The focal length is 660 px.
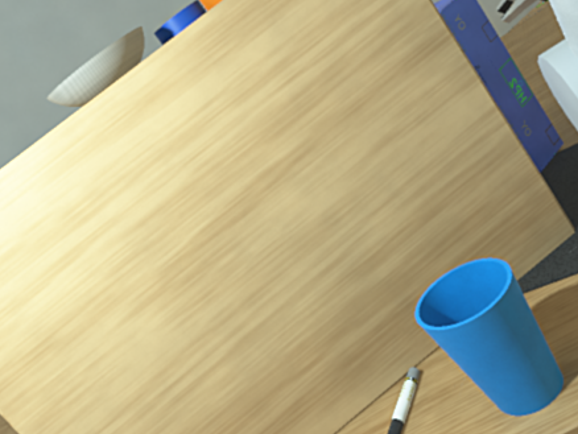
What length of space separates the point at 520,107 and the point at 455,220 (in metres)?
0.233

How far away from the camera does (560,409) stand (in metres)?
0.463

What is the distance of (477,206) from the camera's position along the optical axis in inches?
23.37

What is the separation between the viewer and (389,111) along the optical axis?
56.0cm

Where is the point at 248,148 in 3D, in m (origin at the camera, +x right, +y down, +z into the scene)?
(-0.033, -0.056, 0.533)

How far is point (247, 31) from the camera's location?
51.9cm

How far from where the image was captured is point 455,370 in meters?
0.566

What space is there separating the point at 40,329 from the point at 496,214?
15.85 inches

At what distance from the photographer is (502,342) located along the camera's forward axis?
1.465 feet

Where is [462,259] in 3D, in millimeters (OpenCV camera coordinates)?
(154, 38, 598)

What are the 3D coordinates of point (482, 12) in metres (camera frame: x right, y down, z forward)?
(0.211, -0.224, 0.733)

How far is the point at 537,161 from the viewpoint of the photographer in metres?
0.758

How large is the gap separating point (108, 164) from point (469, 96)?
0.310 metres

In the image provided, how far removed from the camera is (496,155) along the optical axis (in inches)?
23.27

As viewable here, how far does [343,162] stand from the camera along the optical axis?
556 mm
